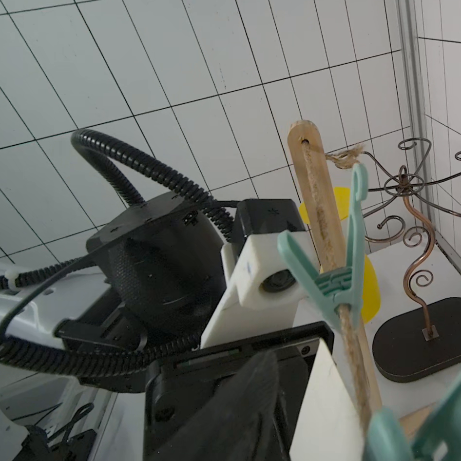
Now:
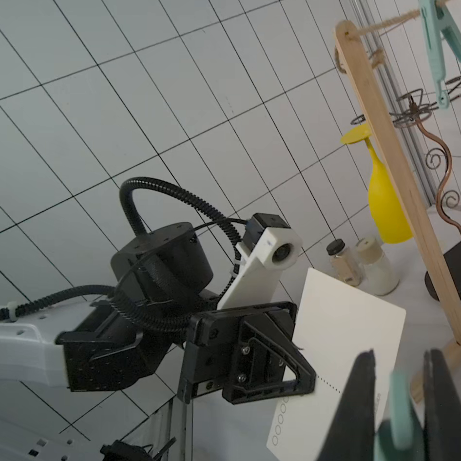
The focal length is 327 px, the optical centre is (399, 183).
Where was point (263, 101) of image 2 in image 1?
[263, 82]
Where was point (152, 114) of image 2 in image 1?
[132, 71]
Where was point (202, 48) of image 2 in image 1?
[202, 7]
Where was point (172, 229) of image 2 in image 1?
moved
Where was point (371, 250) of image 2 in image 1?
hidden
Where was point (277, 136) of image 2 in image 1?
[271, 123]
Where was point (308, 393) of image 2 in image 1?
out of view
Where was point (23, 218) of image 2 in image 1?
out of view
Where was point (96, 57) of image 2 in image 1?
out of view
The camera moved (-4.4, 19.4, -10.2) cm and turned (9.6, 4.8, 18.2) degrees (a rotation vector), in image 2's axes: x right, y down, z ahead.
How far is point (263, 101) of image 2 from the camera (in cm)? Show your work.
Match in image 1: (263, 82)
Lens distortion: small, but non-square pixels can throw off triangulation
Estimated depth ≈ 73.3 cm
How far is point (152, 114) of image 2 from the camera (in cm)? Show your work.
Match in image 1: (132, 71)
Lens distortion: small, but non-square pixels can throw off triangulation
Estimated depth ≈ 62.7 cm
